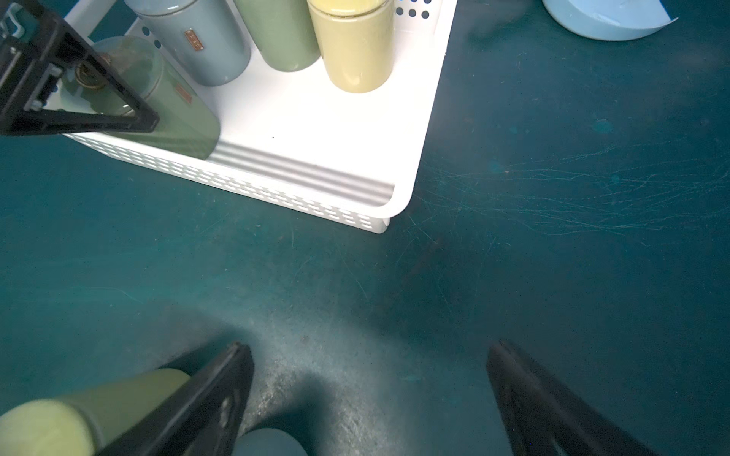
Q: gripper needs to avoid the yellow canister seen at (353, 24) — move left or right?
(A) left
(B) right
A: (B) right
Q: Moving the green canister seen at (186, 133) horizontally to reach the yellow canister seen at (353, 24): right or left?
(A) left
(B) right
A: (B) right
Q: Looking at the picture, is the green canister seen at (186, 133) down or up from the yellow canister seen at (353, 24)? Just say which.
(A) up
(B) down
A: (B) down
